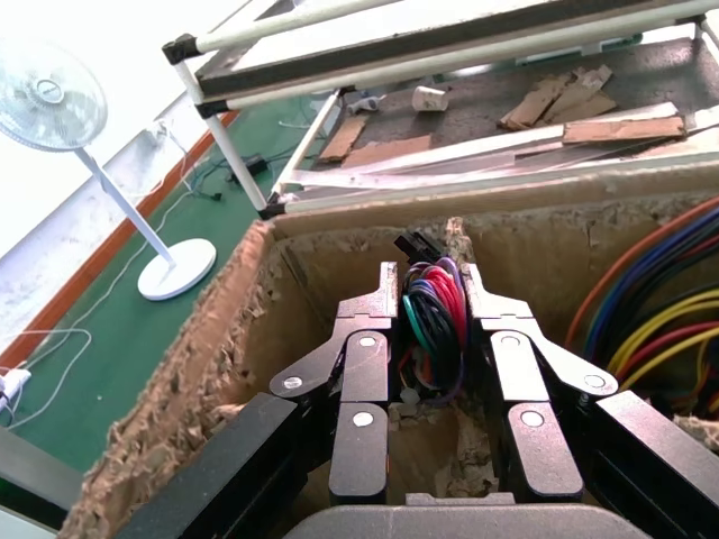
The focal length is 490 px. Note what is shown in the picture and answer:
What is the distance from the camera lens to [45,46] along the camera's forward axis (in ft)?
5.33

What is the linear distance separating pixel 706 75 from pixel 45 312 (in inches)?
99.88

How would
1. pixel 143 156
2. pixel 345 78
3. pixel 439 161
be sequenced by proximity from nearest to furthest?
1. pixel 345 78
2. pixel 439 161
3. pixel 143 156

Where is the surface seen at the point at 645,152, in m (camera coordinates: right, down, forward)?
(0.622, -0.256, 1.020)

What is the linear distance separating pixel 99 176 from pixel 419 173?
4.211 ft

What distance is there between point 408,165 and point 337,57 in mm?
445

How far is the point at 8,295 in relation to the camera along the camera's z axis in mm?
2069

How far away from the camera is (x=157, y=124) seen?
285.8 cm

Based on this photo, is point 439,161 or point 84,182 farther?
point 84,182

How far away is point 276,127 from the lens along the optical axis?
3.02m

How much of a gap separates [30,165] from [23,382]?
2.955 ft

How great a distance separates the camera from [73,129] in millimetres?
1675

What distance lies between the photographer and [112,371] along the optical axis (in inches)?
75.83

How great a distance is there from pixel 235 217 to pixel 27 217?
0.85 metres

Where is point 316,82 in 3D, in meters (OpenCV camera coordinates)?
(-0.079, -0.351, 0.929)

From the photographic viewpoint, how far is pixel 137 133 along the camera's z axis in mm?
2726

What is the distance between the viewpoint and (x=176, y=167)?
9.828ft

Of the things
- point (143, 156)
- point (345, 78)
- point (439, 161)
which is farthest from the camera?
point (143, 156)

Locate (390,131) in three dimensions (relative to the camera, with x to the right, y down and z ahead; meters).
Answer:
(0.095, -0.413, 1.474)

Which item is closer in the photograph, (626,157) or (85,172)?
(626,157)

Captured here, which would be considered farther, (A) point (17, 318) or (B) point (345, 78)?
(A) point (17, 318)

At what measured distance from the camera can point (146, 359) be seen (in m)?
1.91

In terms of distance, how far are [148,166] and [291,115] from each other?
89.1 centimetres
